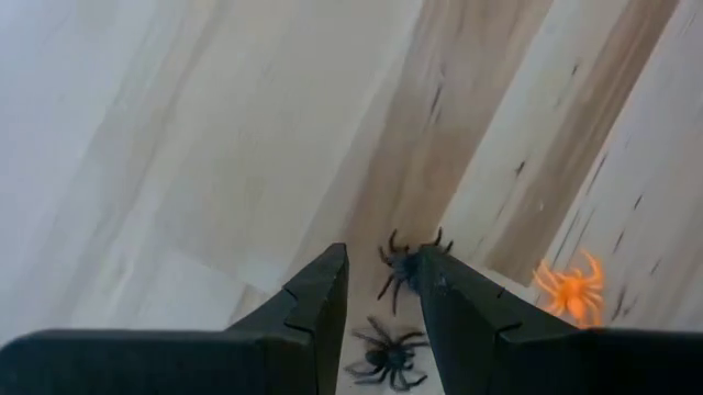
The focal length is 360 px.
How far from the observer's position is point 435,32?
0.13m

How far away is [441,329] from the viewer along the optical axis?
0.280 ft

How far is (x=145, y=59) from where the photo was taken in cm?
12.9

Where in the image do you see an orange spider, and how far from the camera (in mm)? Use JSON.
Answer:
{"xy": [571, 288], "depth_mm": 140}

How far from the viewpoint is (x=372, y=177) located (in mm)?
135

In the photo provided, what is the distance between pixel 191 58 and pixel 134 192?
0.05 meters

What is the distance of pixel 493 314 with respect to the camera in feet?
0.21

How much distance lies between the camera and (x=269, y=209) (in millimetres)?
134

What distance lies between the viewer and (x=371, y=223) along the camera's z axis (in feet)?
0.45

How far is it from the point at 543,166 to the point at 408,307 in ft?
0.25

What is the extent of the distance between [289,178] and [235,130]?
0.087ft

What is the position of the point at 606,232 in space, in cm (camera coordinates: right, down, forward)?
(10.0, 1.3, 13.9)

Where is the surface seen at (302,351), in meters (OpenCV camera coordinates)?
(-0.007, 0.020, 0.048)

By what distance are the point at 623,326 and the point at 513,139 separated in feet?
0.29

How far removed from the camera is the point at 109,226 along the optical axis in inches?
5.21
